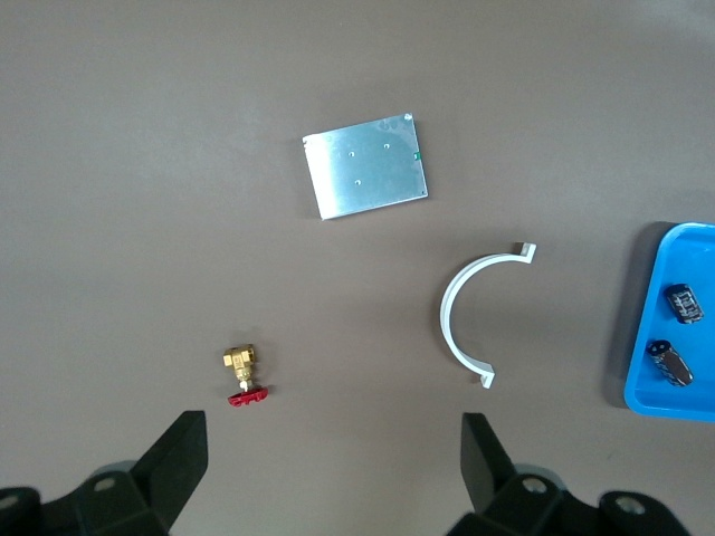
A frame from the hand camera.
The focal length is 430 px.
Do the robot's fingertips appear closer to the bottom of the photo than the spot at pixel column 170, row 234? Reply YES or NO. YES.
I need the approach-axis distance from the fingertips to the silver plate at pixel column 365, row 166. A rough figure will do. Close to 0.36 m.
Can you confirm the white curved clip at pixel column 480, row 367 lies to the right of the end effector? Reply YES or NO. YES
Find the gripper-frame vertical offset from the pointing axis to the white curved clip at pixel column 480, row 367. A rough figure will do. Shift 0.10 m down.
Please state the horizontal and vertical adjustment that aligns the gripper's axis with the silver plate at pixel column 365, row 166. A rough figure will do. Slide 0.02 m right and 0.16 m up.
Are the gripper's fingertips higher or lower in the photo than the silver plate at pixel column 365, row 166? The gripper's fingertips are lower in the photo.
